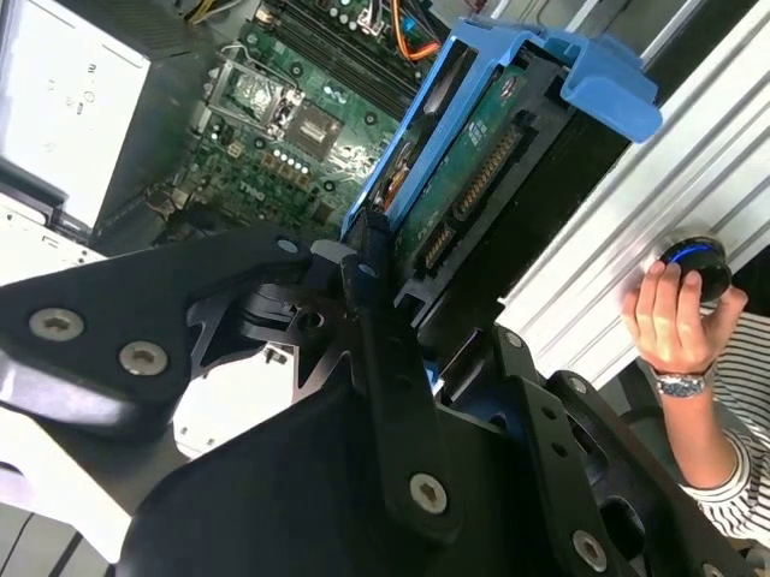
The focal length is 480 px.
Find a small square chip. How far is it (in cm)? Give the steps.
Pixel: (314, 131)
Edge pixels: (293, 119), (334, 142)
Size in the image = √((334 − 293)² + (142 − 119)²) = 47 px
Physical size ≈ 4.1 cm
Distance from the camera = focal length × physical size ÷ size in the image = 480 × 4.1 ÷ 47 = 41.9 cm
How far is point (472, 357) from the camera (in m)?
0.127
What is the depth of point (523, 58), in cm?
11.2
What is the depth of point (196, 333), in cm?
9.3
